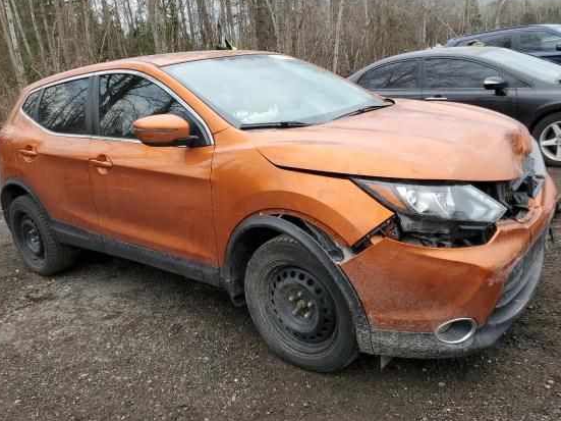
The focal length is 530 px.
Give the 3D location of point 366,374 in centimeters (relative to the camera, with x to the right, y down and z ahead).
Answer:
(45, 86, 276)

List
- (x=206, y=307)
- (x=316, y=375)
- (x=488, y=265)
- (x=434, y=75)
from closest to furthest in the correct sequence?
(x=488, y=265), (x=316, y=375), (x=206, y=307), (x=434, y=75)

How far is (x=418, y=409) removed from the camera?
8.16 feet

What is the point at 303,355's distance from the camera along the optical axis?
2.79 m

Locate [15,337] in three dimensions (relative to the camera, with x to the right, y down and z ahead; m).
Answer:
(-1.82, 0.88, 3.57)

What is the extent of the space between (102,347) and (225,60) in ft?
6.76

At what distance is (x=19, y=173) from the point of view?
4348mm

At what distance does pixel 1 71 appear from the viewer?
1555 centimetres

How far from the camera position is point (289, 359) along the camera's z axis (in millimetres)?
2856

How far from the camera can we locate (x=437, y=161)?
7.75ft

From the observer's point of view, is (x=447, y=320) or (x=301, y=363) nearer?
(x=447, y=320)

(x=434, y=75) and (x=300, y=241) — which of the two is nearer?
(x=300, y=241)

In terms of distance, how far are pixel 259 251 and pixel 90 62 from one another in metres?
12.2

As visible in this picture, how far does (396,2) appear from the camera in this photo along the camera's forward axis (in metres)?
23.8

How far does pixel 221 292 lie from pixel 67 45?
1106 cm

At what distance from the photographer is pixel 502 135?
285 centimetres

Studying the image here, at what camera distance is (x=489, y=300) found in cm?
231

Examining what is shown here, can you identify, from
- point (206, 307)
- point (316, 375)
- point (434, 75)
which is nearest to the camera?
point (316, 375)

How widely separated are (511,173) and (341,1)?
43.5 ft

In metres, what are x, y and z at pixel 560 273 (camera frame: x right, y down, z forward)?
(1.88, 0.42, 3.58)

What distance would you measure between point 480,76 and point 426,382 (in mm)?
4952

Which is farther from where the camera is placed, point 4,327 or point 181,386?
point 4,327

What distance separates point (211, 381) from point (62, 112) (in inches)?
96.3
